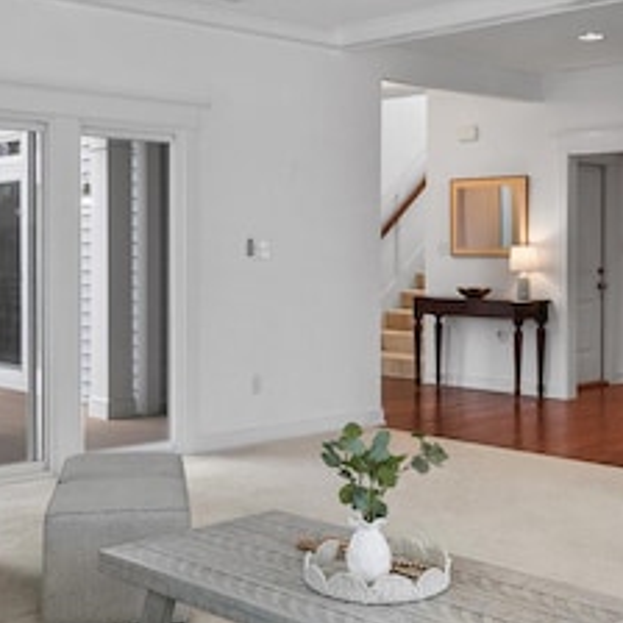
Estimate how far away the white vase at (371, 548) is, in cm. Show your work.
Edges: (368, 521), (367, 584)
Real size ≈ 14.1 cm
Size in the image = √((368 - 367)² + (584 - 521)²) = 63 px
Focal length ≈ 1070 px
Depth = focal length · real size / size in the image = 1070 · 14.1 / 63 = 239.5 cm
